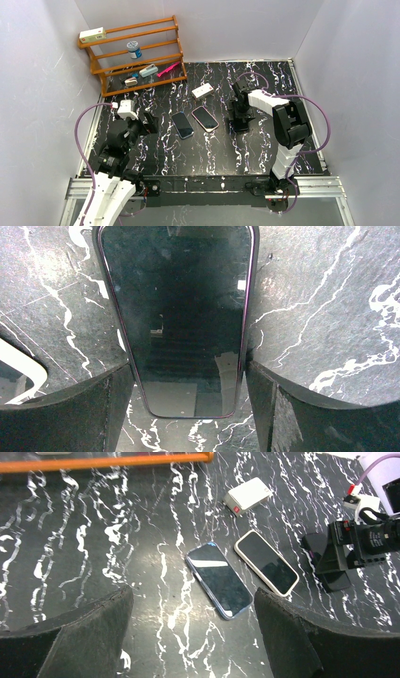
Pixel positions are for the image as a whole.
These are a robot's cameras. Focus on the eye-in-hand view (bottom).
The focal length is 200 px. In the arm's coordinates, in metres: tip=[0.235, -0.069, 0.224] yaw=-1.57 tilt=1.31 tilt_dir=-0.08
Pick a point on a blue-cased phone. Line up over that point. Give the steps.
Blue-cased phone: pixel (217, 580)
Spot straight below the gripper: (157, 627)
Offset right in the picture ≈ 0.105 m
Offset up in the picture ≈ 0.090 m
Picture right, in the arm's axes = (cos(yaw), sin(yaw)) = (cos(-1.57), sin(-1.57)) = (0.001, -1.000)
Picture up, in the arm's axes = (-sin(yaw), cos(yaw)) = (1.000, 0.001)
Move = offset right × picture right + offset up × picture up = 0.105 × (0.001, -1.000) + 0.090 × (1.000, 0.001) = (0.090, -0.105) m
New position = tip + move = (0.235, -0.069) + (0.090, -0.105) = (0.325, -0.174) m
Distance to move = √(0.090² + (-0.105)²) = 0.138 m
Lined up already (within 0.02 m)? 0.138 ≥ 0.02, so no
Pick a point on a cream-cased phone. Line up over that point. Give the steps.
Cream-cased phone: pixel (266, 563)
Spot straight below the gripper: (157, 627)
Offset right in the picture ≈ 0.216 m
Offset up in the picture ≈ 0.139 m
Picture right, in the arm's axes = (cos(yaw), sin(yaw)) = (cos(-1.57), sin(-1.57)) = (0.001, -1.000)
Picture up, in the arm's axes = (-sin(yaw), cos(yaw)) = (1.000, 0.001)
Move = offset right × picture right + offset up × picture up = 0.216 × (0.001, -1.000) + 0.139 × (1.000, 0.001) = (0.139, -0.216) m
New position = tip + move = (0.235, -0.069) + (0.139, -0.216) = (0.374, -0.285) m
Distance to move = √(0.139² + (-0.216)²) = 0.257 m
Lined up already (within 0.02 m)? 0.257 ≥ 0.02, so no
